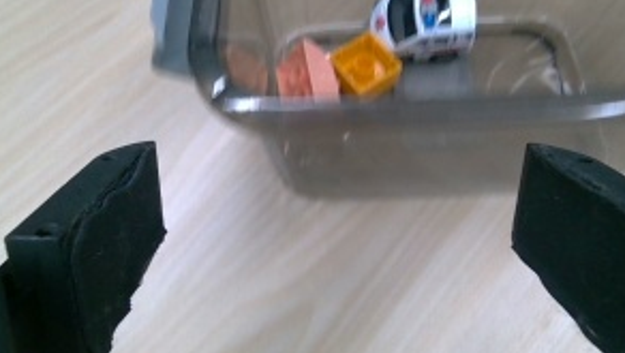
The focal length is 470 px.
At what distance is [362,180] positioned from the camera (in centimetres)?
24.7

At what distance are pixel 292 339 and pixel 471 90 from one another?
0.611 feet

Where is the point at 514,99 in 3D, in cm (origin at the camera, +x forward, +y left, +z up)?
(14.9, -6.4, 2.5)

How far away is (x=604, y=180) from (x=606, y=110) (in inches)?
3.21

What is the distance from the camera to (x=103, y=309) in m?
0.073

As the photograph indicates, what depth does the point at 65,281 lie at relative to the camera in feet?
0.212

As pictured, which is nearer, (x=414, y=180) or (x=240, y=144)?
(x=414, y=180)

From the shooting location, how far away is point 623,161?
0.229 m

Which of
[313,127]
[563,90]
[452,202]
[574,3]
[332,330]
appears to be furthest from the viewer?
[574,3]

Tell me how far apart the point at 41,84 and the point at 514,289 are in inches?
12.78

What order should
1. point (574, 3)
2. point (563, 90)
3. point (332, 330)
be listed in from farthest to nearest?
point (574, 3)
point (563, 90)
point (332, 330)

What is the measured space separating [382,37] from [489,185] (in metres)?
0.108

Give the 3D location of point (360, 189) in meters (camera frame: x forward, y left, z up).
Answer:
(0.261, -0.027, -0.007)

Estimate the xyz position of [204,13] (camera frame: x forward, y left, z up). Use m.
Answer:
(0.169, 0.040, 0.061)

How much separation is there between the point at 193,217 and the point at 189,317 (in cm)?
5.6

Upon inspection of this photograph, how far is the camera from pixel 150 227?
0.091 meters

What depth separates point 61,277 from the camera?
6.4 centimetres

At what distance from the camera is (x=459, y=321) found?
0.249 metres

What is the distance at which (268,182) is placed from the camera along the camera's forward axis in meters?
0.279

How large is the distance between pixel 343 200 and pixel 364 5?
148 millimetres

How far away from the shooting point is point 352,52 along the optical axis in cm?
28.3

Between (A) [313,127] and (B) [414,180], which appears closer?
(A) [313,127]

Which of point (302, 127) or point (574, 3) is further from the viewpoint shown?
point (574, 3)
